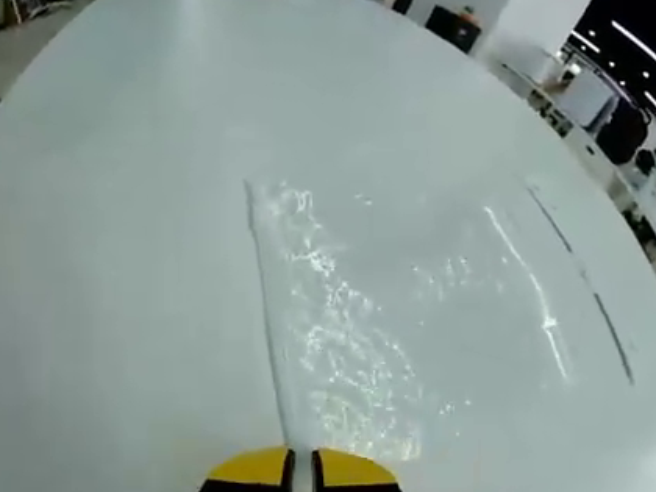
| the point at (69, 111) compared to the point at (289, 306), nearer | The point at (289, 306). |
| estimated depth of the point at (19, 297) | 105 millimeters. |
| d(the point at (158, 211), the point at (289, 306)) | 88 millimeters. |
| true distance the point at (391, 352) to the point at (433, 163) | 200 millimeters. |
